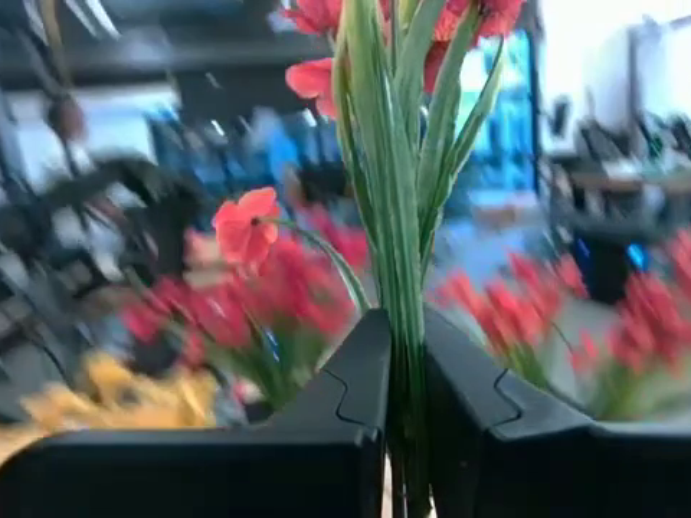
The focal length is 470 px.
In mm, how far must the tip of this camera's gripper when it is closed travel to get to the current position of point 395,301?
11

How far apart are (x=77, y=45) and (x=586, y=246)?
14.710 feet

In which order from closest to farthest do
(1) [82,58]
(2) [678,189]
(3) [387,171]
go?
(3) [387,171] → (2) [678,189] → (1) [82,58]

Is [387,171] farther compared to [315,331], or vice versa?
[315,331]

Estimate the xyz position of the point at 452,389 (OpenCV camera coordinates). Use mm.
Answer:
(16, 20, 70)

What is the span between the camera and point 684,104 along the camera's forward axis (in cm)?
331.6

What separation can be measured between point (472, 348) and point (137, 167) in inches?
26.52

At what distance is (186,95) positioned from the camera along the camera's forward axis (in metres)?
4.42

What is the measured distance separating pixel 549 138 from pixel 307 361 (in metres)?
4.13

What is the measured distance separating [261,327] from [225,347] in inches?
1.73

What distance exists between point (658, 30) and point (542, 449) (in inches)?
172.87

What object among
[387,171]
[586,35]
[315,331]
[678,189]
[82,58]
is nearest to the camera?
[387,171]

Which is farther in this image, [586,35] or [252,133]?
[252,133]

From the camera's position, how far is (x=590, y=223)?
3187 millimetres

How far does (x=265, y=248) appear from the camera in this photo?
0.47 m

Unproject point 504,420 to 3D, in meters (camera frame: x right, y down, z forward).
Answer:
(0.020, 0.021, 0.059)

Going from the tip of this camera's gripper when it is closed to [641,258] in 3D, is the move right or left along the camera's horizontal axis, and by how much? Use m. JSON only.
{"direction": "right", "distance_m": 1.831}

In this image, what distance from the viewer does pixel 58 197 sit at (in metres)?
0.54

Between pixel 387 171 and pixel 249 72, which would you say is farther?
pixel 249 72

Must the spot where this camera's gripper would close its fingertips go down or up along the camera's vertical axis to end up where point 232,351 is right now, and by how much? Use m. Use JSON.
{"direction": "down", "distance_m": 0.079}

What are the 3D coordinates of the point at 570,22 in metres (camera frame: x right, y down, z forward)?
(1.879, -1.973, 3.772)

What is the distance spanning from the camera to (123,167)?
0.65 m

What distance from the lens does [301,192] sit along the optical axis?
458.3 cm

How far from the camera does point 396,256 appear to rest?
102mm

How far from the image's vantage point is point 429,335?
0.09 meters

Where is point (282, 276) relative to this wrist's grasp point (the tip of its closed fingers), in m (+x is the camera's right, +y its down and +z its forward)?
(-0.077, 0.001, 0.361)

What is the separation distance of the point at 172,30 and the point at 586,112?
147.55 inches
